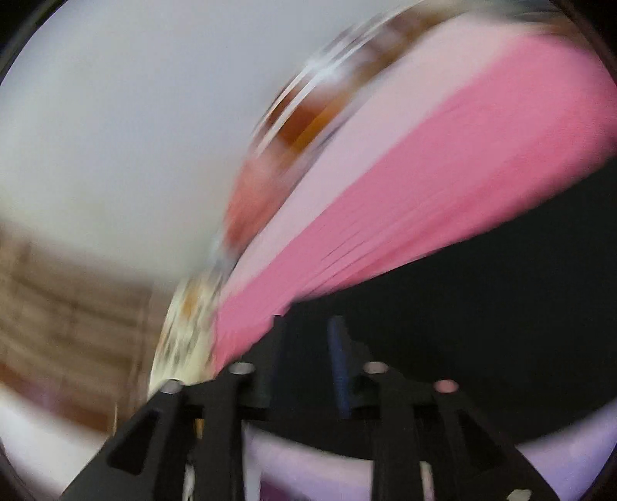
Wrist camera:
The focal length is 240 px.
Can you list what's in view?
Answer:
Black gripper fingers, pink and black cloth-like items, a shiny orange-brown thing, a pale surface, brown slats or folds
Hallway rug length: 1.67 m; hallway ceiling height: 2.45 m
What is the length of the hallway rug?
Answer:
1.67 m
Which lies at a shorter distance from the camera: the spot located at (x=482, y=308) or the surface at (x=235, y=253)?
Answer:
spot located at (x=482, y=308)
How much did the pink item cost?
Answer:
Can't tell from the photo.
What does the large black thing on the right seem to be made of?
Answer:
It looks like it's made of fabric, though the blur makes it hard to be certain.
